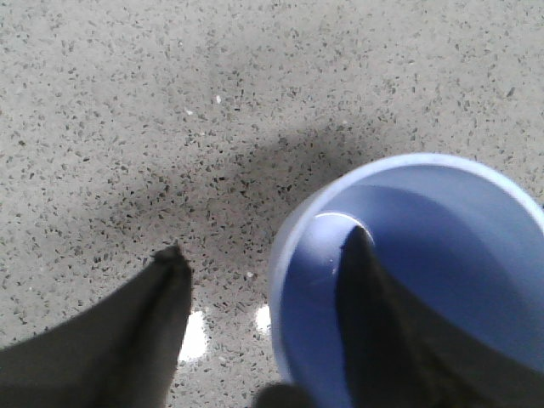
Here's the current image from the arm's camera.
The distance from the camera to the surface at (336, 363) is 146 millimetres.
The surface at (478, 285) and the surface at (129, 64) differ in depth, and the closer of them is the surface at (478, 285).
The distance between the lens and the surface at (303, 299) is 202 millimetres.
When the surface at (67, 17) and the surface at (521, 242) are compared by camera distance, the farther is the surface at (67, 17).
